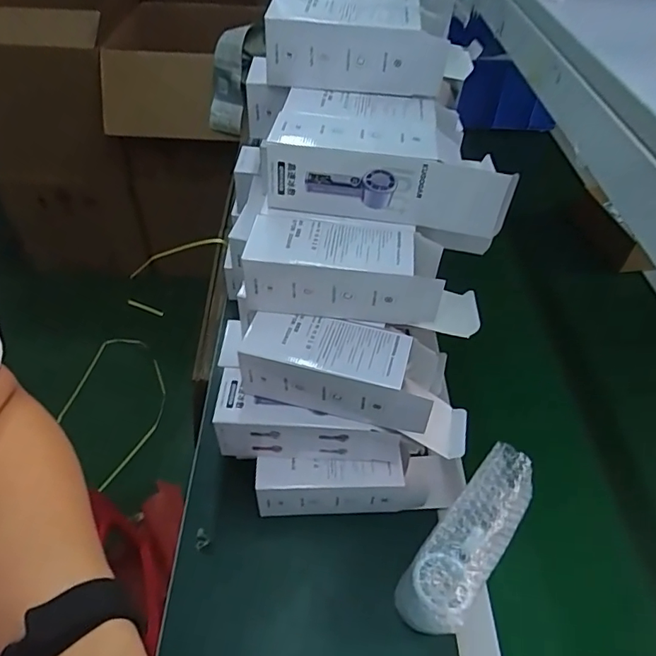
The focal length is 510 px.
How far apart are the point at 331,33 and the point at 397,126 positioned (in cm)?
11.9

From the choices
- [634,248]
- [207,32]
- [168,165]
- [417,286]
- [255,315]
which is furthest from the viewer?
[168,165]

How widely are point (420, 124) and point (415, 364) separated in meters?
0.235

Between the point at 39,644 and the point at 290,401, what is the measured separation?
332 millimetres

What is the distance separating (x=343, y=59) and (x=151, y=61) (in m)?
1.056

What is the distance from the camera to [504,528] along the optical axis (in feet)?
1.736

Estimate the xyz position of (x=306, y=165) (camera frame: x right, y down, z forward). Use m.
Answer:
(-0.021, -0.155, 0.490)

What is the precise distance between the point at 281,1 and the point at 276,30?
111mm

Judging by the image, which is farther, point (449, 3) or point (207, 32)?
point (207, 32)

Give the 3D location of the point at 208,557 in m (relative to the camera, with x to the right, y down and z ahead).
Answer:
(-0.132, 0.253, 0.567)

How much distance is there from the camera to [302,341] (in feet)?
1.652

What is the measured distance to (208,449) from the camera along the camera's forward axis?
24.89 inches

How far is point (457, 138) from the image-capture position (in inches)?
20.16

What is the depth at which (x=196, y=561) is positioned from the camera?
564 millimetres

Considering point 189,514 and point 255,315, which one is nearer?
point 255,315

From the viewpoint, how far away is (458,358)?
67.6cm

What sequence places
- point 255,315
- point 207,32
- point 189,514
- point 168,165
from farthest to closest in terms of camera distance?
1. point 168,165
2. point 207,32
3. point 189,514
4. point 255,315

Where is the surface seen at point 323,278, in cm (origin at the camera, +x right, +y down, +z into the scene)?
(-0.4, -4.7, 48.4)

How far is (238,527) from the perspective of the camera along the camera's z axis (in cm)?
59.5

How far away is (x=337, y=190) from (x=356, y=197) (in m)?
0.020

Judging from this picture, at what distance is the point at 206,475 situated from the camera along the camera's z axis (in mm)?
618

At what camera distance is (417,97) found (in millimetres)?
552

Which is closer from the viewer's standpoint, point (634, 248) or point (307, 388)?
point (307, 388)
